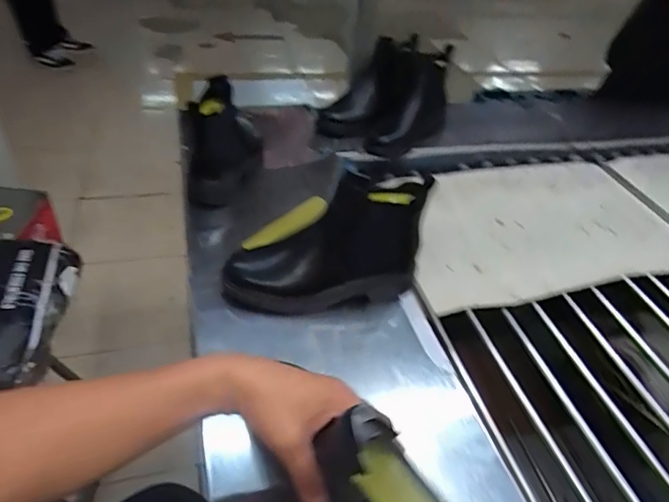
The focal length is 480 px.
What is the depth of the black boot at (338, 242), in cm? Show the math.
Opposite edges: (222, 268), (414, 268)
Actual size ≈ 25.4 cm
Size in the image = 414 − 222 = 192 px
Distance from the camera = focal length × actual size / size in the image = 480 × 25.4 / 192 = 63.5 cm
